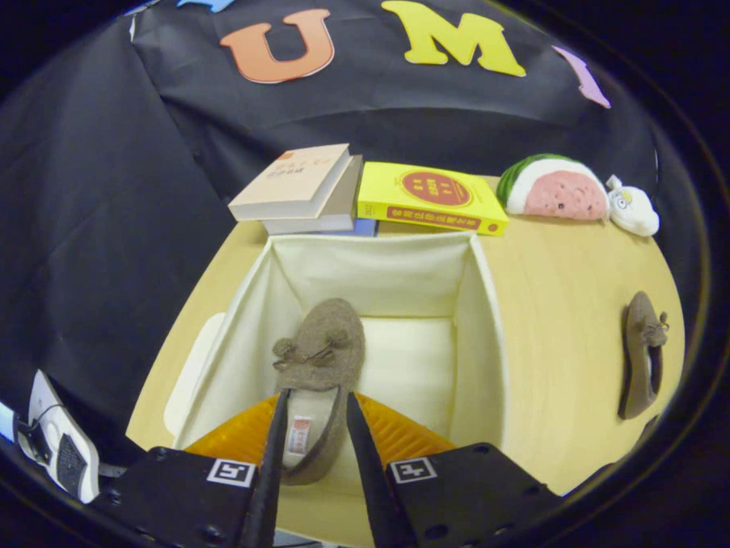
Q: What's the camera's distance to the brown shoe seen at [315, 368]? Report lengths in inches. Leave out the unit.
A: 8.7
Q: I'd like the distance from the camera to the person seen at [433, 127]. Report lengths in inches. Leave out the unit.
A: not in view
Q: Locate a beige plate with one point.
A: not in this picture
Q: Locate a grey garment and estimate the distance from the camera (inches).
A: no grey garment in this image
